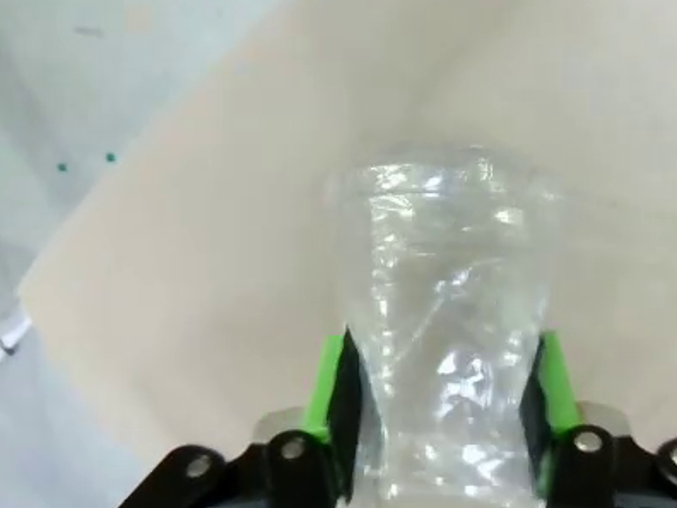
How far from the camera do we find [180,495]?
0.324ft

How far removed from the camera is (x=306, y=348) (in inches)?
7.91

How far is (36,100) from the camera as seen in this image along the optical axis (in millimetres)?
1242

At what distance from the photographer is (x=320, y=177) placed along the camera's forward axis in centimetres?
18.3

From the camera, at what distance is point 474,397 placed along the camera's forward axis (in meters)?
0.129

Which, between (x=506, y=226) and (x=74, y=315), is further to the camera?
(x=74, y=315)

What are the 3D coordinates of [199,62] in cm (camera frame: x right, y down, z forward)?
(-26.3, -34.8, 109.2)

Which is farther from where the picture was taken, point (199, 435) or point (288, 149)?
point (199, 435)

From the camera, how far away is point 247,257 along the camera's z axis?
7.78 inches

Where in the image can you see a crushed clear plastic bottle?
(448, 318)

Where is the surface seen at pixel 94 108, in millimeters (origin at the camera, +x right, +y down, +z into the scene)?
(-510, -290, 1196)

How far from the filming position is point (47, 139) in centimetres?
125.8

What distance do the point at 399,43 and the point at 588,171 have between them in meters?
0.064

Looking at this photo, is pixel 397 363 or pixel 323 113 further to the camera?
pixel 323 113

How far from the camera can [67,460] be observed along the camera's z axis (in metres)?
1.510

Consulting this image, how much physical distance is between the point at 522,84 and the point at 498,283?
62 mm

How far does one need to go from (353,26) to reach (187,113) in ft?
0.198

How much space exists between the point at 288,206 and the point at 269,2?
0.934 m
